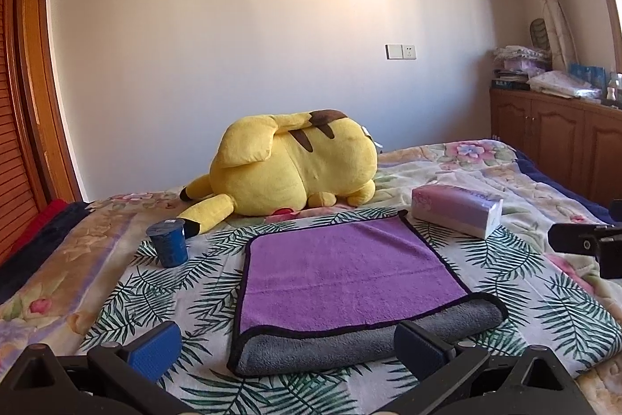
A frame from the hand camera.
1. In a top-to-bottom list of what's in the photo, would the black hem be placed after the yellow plush toy?
Yes
2. Which side border of the image, left or right, has less space between it and the tissue pack?
Right
3. Would a gripper starting at the left edge of the image have more or less risk of hitting the blue cup than one at the right edge?
More
4. If the tissue pack were pushed straight away from the blue cup, which way would it move from the camera's view, right or left?
Right
5. If objects in the photo were listed from top to bottom, which of the blue cup or the yellow plush toy would come later?
The blue cup
6. Pulled directly away from the camera, would the black hem lead the way ahead of the blue cup?
No
